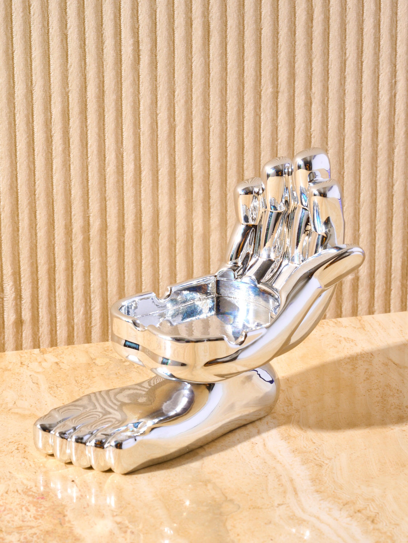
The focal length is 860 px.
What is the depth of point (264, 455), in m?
0.47
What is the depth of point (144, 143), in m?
0.66
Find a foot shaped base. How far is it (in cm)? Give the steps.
Position in the image: (153, 420)
Edge pixels: (35, 444), (277, 392)
Size in the image = sqrt((277 - 35)**2 + (444 - 392)**2) = 248 px
Physical size ~ 13.1 cm
Depth = focal length * physical size / size in the image = 860 * 13.1 / 248 = 45.4 cm
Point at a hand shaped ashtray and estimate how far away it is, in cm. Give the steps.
Position in the image: (216, 328)
Edge pixels: (85, 466), (338, 184)
Size in the image = sqrt((338 - 85)**2 + (466 - 184)**2) = 379 px
Physical size ~ 20.6 cm
Depth = focal length * physical size / size in the image = 860 * 20.6 / 379 = 46.7 cm
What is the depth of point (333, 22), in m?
0.68
